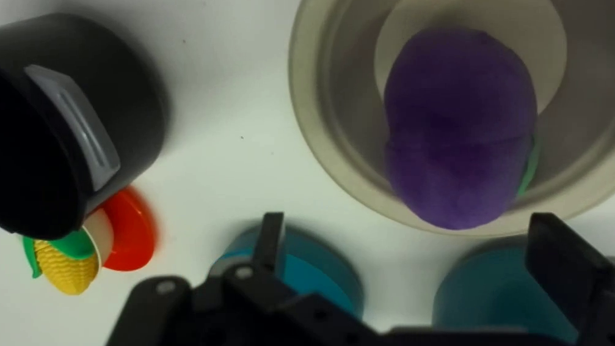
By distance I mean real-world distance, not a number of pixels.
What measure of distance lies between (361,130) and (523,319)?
4.80 inches

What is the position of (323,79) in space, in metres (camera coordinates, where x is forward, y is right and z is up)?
(0.207, 0.008, 0.043)

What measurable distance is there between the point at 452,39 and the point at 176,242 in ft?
0.859

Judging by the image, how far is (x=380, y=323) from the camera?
1.074 ft

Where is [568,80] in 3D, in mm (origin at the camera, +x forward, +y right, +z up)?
(197, 116, 41)

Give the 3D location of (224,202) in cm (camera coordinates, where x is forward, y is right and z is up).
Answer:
(31.4, -5.8, -2.0)

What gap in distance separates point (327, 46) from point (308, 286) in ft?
0.499

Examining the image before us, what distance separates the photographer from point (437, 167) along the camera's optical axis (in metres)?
0.170

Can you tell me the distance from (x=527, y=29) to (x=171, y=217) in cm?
26.3

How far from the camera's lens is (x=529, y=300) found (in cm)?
22.5

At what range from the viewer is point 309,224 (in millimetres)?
301

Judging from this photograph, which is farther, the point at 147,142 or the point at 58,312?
the point at 58,312

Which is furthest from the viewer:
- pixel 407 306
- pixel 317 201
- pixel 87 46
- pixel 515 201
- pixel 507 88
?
pixel 407 306

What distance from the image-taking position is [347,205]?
28.3 centimetres

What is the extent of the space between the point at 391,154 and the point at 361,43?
2.57 inches

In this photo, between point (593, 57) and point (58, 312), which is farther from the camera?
point (58, 312)

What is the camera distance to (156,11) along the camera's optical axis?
10.05 inches

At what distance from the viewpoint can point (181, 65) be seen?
0.268 meters

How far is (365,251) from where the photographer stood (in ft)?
0.978

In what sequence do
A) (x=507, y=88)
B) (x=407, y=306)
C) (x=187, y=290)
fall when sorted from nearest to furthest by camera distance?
(x=187, y=290), (x=507, y=88), (x=407, y=306)

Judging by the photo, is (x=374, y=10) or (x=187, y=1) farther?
(x=187, y=1)

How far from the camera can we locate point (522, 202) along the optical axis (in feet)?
0.673
